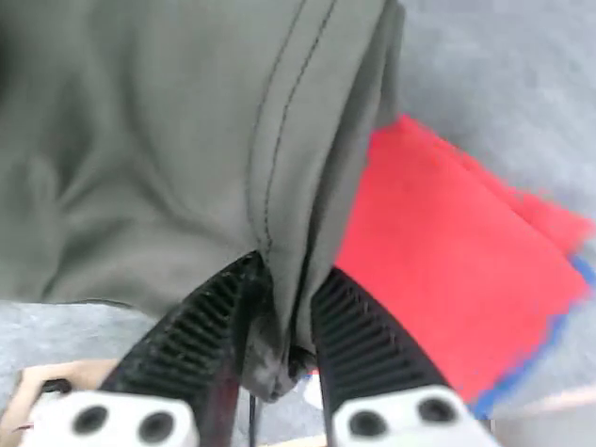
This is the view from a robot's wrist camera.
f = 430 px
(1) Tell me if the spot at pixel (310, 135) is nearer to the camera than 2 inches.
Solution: no
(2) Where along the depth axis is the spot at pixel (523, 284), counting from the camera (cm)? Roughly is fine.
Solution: about 24 centimetres
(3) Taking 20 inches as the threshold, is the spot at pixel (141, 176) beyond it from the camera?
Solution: no
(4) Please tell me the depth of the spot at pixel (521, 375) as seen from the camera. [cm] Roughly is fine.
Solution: about 30 centimetres
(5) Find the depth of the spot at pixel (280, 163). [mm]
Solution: about 115 millimetres
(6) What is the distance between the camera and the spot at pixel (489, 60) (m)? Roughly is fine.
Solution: about 0.24 metres
